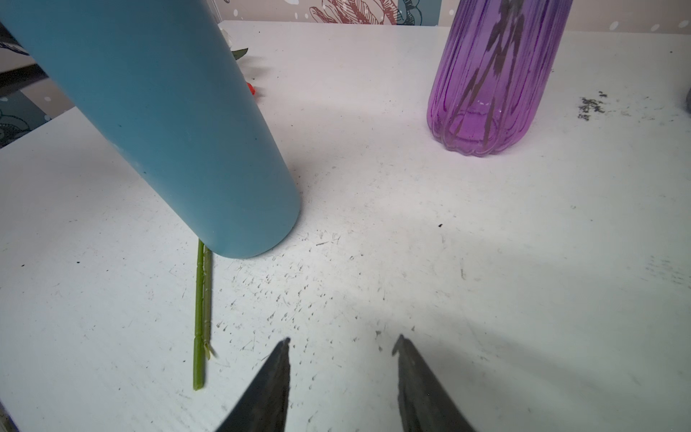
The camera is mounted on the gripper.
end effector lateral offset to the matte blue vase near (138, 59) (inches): left 3.6
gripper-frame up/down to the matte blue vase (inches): up 3.8
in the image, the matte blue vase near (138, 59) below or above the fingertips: above
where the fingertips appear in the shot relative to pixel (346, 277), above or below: below
